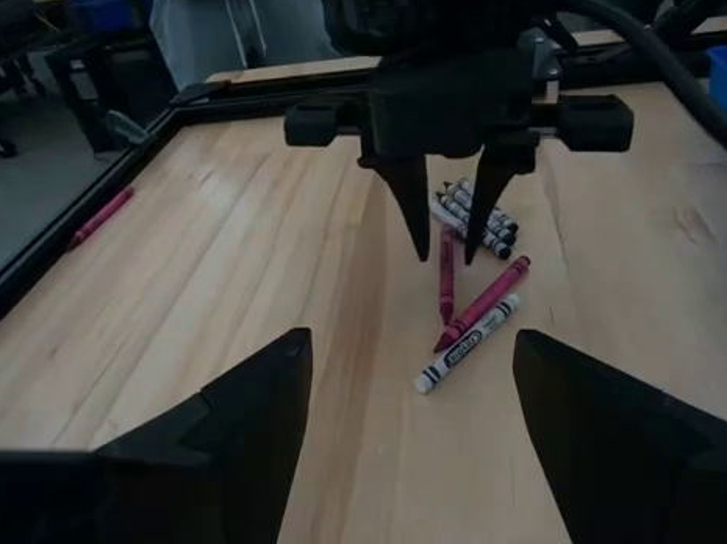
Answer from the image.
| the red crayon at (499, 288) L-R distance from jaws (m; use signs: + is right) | 0.064 |
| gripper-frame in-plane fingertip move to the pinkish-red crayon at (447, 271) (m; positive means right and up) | [0.036, -0.056] |
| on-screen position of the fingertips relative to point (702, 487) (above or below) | above |
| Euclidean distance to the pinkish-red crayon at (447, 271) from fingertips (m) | 0.213 |
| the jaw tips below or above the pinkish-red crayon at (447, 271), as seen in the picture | below |
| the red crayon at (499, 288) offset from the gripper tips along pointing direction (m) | 0.181 |
